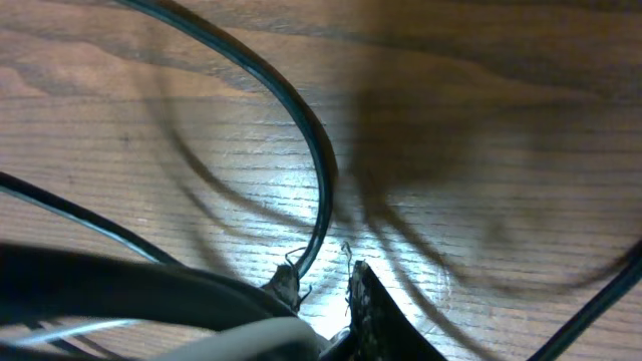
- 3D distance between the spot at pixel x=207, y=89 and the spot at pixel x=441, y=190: 3.6 in
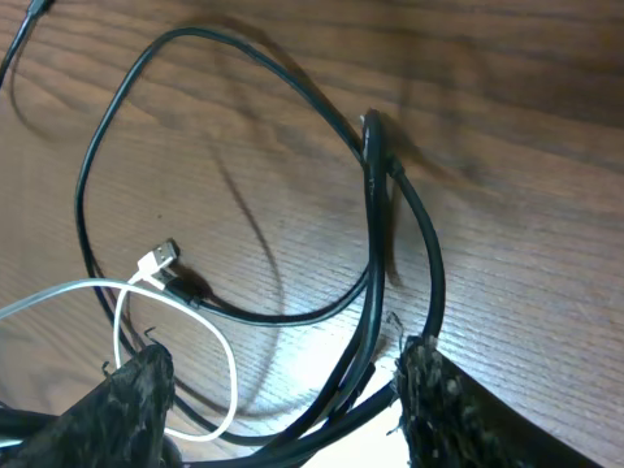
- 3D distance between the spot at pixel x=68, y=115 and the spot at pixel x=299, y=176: 7.2 in
